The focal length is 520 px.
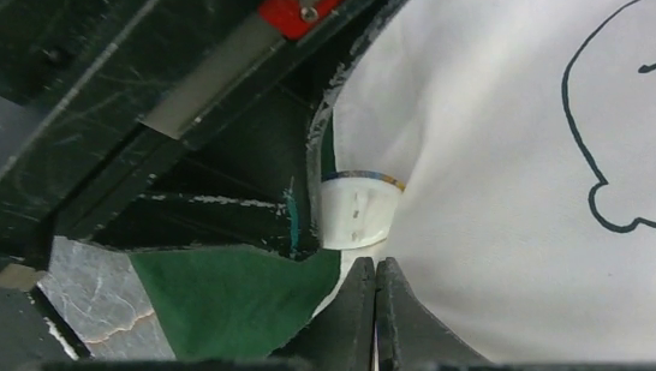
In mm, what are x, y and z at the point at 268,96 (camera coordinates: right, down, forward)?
(-12, -19, 114)

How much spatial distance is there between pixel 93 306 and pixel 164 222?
0.137 meters

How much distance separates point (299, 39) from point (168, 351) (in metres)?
0.190

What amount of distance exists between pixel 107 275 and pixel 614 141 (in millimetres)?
225

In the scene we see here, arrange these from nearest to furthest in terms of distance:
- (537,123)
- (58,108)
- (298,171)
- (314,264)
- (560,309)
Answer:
(58,108) < (298,171) < (560,309) < (537,123) < (314,264)

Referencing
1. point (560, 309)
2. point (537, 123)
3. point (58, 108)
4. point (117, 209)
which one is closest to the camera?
point (58, 108)

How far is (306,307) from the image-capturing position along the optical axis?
19.7cm

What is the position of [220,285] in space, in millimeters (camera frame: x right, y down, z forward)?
(-43, 41, 214)

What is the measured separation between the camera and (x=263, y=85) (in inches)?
3.35

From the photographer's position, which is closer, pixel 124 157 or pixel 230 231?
pixel 124 157

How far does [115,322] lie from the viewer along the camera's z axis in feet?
0.806

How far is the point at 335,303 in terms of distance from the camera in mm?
107

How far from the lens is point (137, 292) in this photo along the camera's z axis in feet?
0.801

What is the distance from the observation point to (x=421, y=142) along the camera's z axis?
19.2 cm

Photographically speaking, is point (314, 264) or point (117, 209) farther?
point (314, 264)

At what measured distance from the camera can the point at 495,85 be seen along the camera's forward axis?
189 millimetres

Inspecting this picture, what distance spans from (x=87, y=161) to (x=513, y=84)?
149mm

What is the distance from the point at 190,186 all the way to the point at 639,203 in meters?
0.140

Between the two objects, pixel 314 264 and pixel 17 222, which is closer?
pixel 17 222

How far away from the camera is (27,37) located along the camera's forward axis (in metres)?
0.082

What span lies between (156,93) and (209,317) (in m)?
0.148

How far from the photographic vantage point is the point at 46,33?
8.2 cm

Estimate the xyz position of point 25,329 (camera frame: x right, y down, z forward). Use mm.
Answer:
(-147, 71, 266)
